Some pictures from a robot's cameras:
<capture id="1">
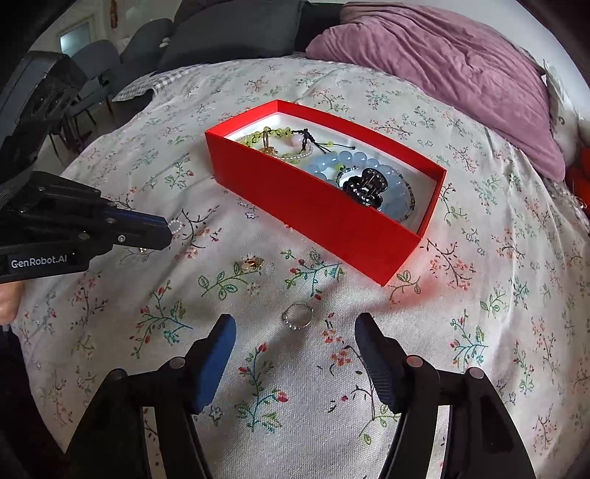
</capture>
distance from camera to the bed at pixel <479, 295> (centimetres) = 14.0
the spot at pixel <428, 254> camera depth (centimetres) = 16.5
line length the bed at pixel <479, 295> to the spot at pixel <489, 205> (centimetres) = 13.7
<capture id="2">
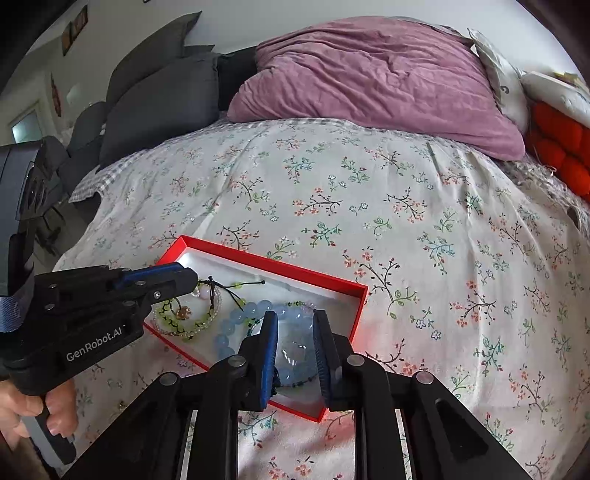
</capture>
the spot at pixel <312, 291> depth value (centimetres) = 16.6
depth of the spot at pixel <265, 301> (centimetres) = 16.4
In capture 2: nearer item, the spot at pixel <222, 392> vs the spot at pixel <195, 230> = spot at pixel <222, 392>
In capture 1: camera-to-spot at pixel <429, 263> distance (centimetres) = 16.1
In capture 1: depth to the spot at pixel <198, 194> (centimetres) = 19.0
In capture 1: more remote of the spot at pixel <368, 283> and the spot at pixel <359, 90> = spot at pixel <359, 90>
